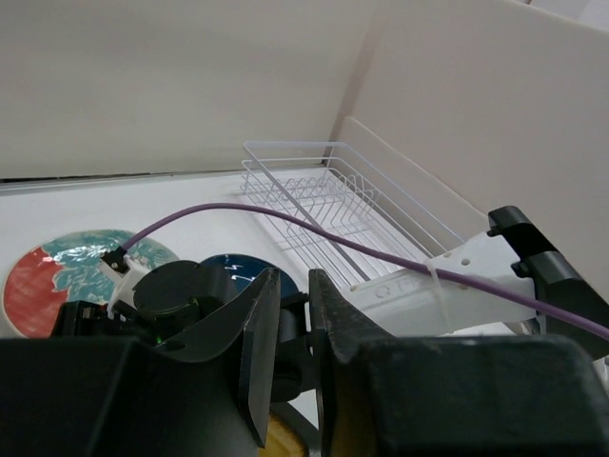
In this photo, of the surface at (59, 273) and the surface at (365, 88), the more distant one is the surface at (365, 88).
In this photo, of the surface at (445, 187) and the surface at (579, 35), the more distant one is the surface at (445, 187).
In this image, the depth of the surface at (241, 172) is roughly 875 mm.
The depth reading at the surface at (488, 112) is 773 mm.
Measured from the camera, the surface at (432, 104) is 856 mm away.
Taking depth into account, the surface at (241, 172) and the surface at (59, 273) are 474 mm apart.
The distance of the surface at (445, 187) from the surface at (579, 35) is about 361 mm.
